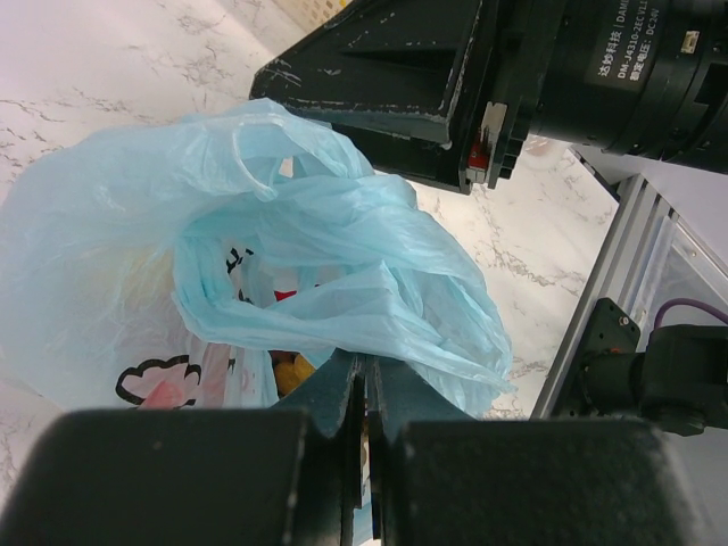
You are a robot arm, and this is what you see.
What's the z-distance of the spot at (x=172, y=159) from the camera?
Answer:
It's roughly 129 millimetres from the lens.
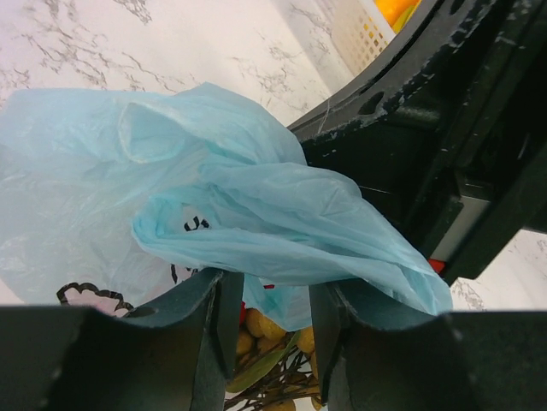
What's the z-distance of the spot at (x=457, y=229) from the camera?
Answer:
It's roughly 101 millimetres from the lens.
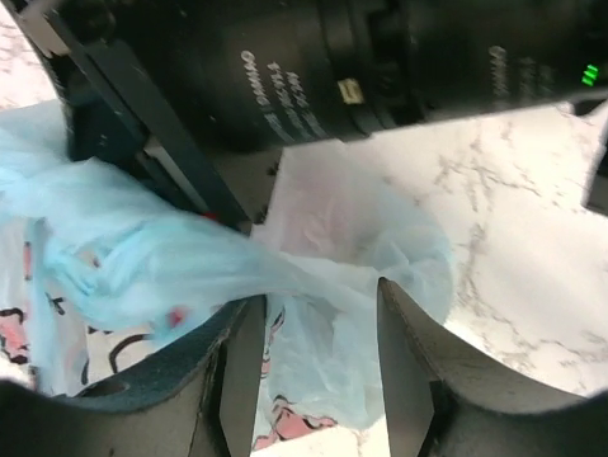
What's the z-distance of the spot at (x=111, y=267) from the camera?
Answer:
It's roughly 158 millimetres from the lens.
